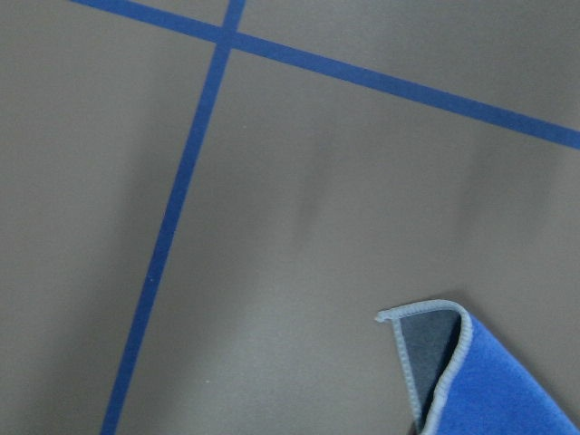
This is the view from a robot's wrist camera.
3D dist the spot at x=204, y=198 to the spot at x=365, y=161: 103 mm.
the spot at x=374, y=179 depth (from camera): 256 mm.
the spot at x=278, y=196 camera depth: 262 mm.
est. distance the spot at x=554, y=75 to the spot at x=329, y=83: 131 mm.
camera range to the spot at x=329, y=83: 255 mm.
depth of the spot at x=365, y=161: 256 mm.
the spot at x=204, y=198 distance to camera: 266 mm.
